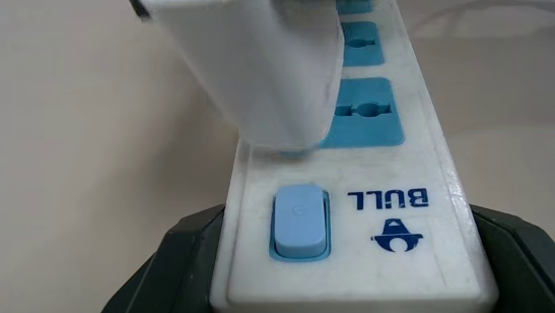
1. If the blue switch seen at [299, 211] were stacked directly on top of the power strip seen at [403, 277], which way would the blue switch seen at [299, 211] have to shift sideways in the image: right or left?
Right
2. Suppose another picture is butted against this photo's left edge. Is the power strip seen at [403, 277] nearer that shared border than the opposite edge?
No
